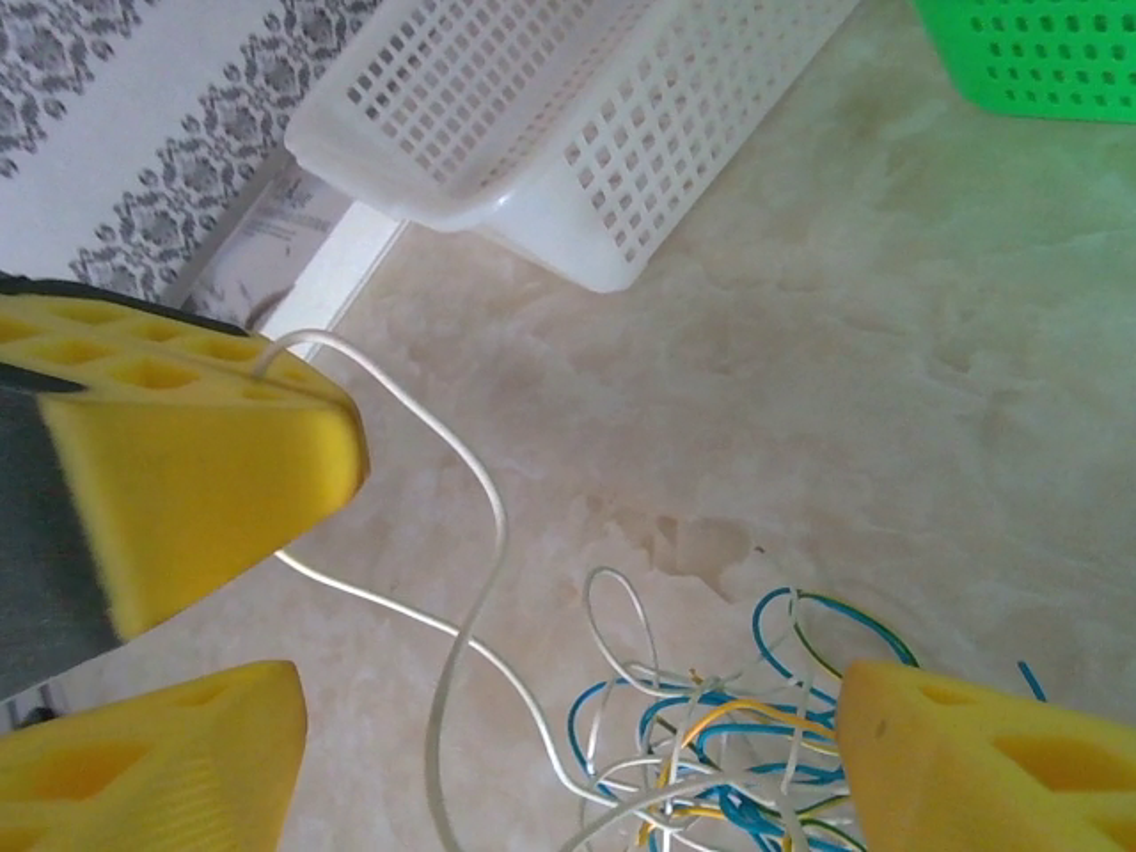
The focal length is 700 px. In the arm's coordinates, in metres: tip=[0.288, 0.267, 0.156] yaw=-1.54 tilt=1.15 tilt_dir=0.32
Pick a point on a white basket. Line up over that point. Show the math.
White basket: pixel (561, 128)
Spot straight below the gripper: (852, 811)
Gap right in the picture ≈ -0.022 m
Gap up in the picture ≈ 0.201 m
Picture right, in the arm's axes = (cos(yaw), sin(yaw)) = (cos(-1.54), sin(-1.54)) = (0.031, -1.000)
Picture up, in the arm's axes = (-sin(yaw), cos(yaw)) = (1.000, 0.031)
Move = gap right · picture right + gap up · picture up = -0.022 · (0.031, -1.000) + 0.201 · (1.000, 0.031) = (0.200, 0.028) m
New position = tip + move = (0.288, 0.267) + (0.200, 0.028) = (0.488, 0.295) m
Distance to move = √(0.200² + 0.028²) = 0.202 m
Lined up before moving (within 0.02 m)? 0.202 ≥ 0.02, so no
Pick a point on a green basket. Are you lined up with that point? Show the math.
Green basket: pixel (1023, 57)
Spot straight below the gripper: (852, 811)
Gap right in the picture ≈ 0.117 m
Gap up in the picture ≈ 0.206 m
Picture right, in the arm's axes = (cos(yaw), sin(yaw)) = (cos(-1.54), sin(-1.54)) = (0.031, -1.000)
Picture up, in the arm's axes = (-sin(yaw), cos(yaw)) = (1.000, 0.031)
Move = gap right · picture right + gap up · picture up = 0.117 · (0.031, -1.000) + 0.206 · (1.000, 0.031) = (0.210, -0.111) m
New position = tip + move = (0.288, 0.267) + (0.210, -0.111) = (0.498, 0.156) m
Distance to move = √(0.210² + (-0.111)²) = 0.238 m
Lined up (within 0.02 m)? 0.238 ≥ 0.02, so no
